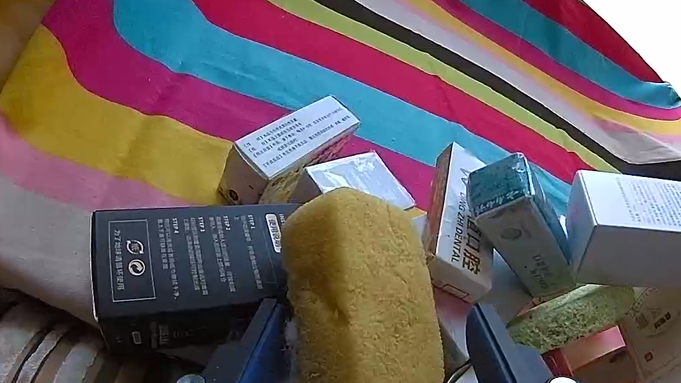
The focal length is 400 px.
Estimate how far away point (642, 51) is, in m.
0.63
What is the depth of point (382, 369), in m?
0.09
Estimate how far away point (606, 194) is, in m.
0.14
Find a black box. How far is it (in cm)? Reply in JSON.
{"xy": [176, 277], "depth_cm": 10.9}
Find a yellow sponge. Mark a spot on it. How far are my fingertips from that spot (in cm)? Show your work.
Where the fingertips would meet: at (375, 306), depth ≈ 13.1 cm
Yellow sponge: at (369, 349), depth ≈ 9.2 cm
Forward = object depth − fingertip depth = 9.2 − 13.1 = -3.9 cm
Right of the fingertips ≈ -0.1 cm
Down from the fingertips ≈ 0.1 cm
Total distance = √(forward² + right² + down²) = √((-3.9)² + (-0.1)² + 0.1²) = 3.9 cm
